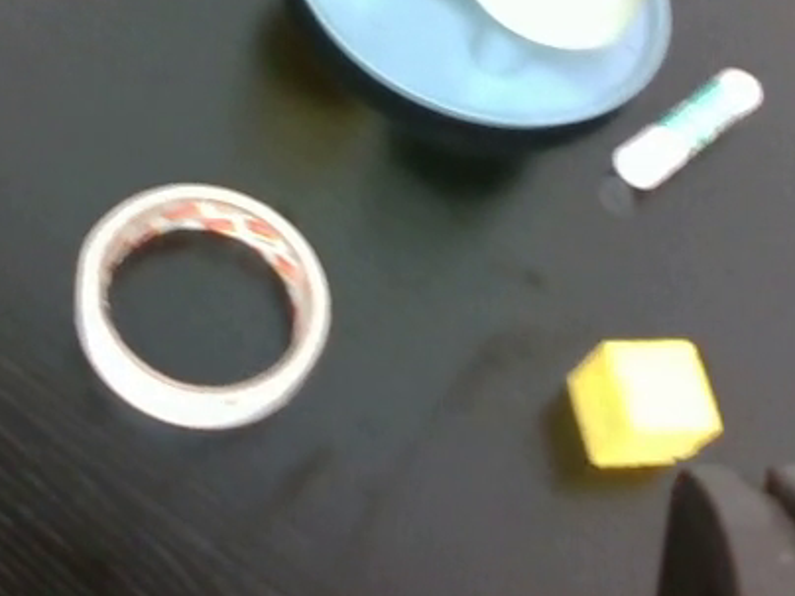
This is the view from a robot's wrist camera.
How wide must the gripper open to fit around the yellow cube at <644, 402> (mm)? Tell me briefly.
To fit around the yellow cube at <644, 402>, the fingers should spread 52 mm.

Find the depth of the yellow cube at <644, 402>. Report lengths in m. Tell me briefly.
The camera is separated from the yellow cube at <644, 402> by 0.451 m.

